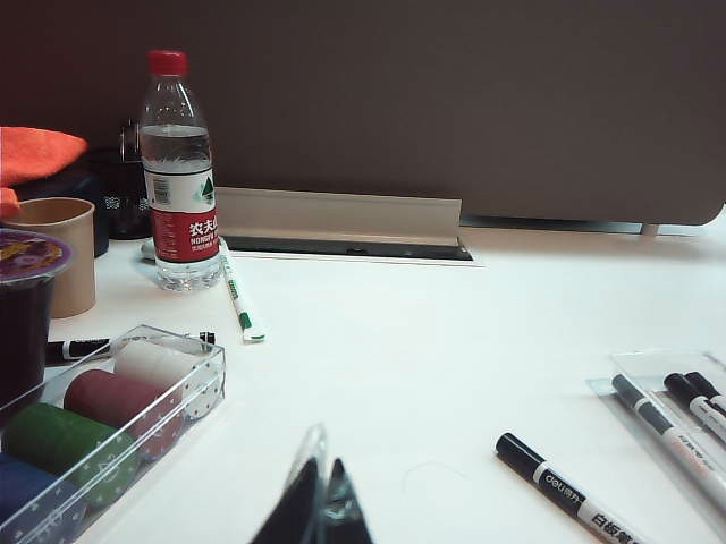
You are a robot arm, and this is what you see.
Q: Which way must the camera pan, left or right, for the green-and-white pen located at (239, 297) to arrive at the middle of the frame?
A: Left.
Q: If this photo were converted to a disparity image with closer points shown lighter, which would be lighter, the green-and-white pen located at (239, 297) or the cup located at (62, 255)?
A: The cup.
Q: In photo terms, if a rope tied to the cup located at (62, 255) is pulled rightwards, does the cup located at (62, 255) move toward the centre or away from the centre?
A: Toward the centre.
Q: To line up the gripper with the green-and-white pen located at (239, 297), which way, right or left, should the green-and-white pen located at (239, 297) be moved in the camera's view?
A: Right.
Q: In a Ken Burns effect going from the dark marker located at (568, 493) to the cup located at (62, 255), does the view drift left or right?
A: Left.
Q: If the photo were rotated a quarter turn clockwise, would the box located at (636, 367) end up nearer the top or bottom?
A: Bottom.
